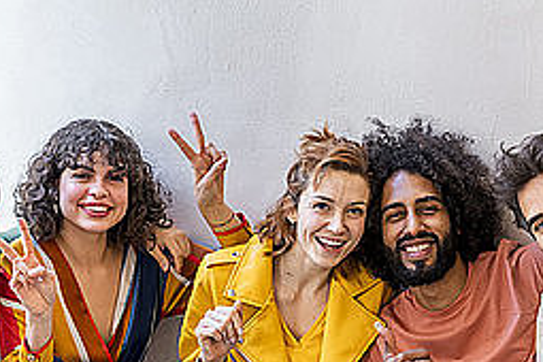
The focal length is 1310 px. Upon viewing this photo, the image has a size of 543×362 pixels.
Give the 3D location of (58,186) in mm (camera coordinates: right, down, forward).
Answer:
(-521, 15, 3254)

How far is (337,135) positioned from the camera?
10.7 feet

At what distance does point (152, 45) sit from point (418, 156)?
2.59ft

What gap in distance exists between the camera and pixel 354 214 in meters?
3.00

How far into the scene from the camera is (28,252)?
3121mm

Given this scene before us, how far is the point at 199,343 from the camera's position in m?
3.04

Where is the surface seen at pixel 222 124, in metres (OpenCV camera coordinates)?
(-0.12, -0.14, 3.38)

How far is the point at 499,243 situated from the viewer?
3.10 m

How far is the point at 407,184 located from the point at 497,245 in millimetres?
290

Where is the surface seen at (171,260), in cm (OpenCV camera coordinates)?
(-25, 20, 331)

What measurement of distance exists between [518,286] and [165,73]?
3.50ft

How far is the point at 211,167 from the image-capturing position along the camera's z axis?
3.28m

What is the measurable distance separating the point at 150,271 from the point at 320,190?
556 mm

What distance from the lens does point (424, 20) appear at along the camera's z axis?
3.15 m

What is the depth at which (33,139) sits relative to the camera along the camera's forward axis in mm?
3546

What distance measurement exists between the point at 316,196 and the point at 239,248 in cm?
29

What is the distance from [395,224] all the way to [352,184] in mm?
142

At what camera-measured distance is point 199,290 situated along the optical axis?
124 inches
